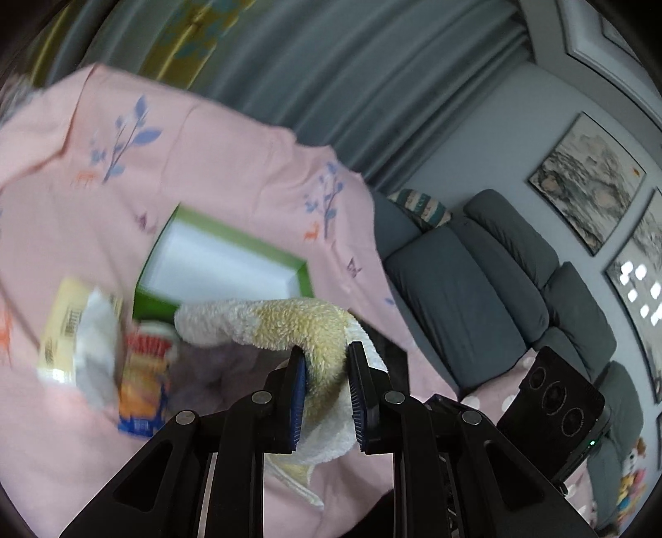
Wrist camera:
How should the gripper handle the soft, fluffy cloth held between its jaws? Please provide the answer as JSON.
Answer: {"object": "fluffy cloth", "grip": "gentle but secure", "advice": "Lift it slowly and keep its loose ends from catching on nearby items."}
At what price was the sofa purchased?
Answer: The photo cannot show that.
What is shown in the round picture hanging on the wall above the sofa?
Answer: It is not round; it is a rectangular landscape.
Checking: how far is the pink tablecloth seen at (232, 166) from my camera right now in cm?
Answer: About 52.1 cm
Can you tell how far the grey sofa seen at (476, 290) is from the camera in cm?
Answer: About 88.5 cm
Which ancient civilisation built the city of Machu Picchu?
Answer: The Inca civilisation.
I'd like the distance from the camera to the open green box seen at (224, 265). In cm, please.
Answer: About 43.0 cm
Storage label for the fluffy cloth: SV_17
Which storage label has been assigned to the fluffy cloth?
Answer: SV_17
